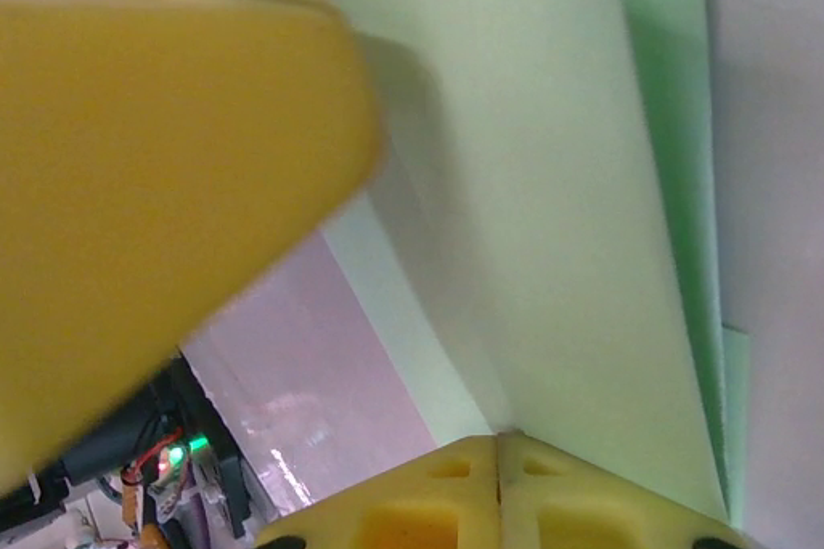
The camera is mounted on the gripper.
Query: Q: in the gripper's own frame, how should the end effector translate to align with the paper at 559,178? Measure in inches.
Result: Slide 0.2 inches to the right and 1.9 inches up.
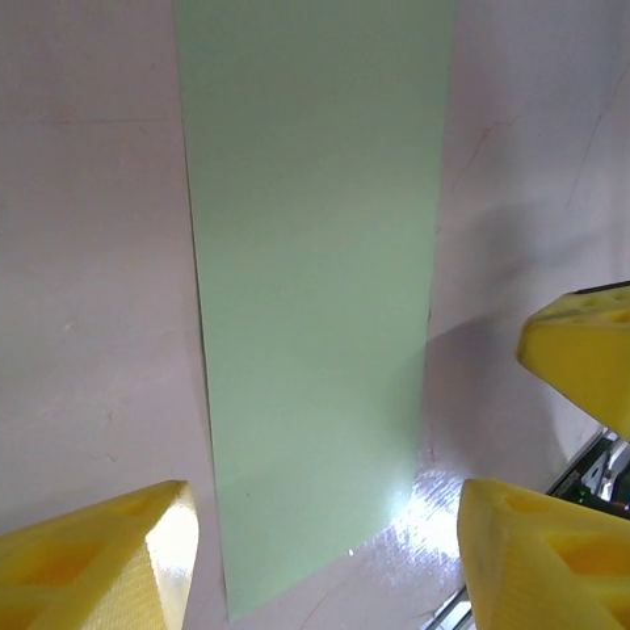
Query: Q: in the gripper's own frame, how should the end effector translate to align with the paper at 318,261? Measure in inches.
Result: Slide 0.1 inches to the left and 0.7 inches up.
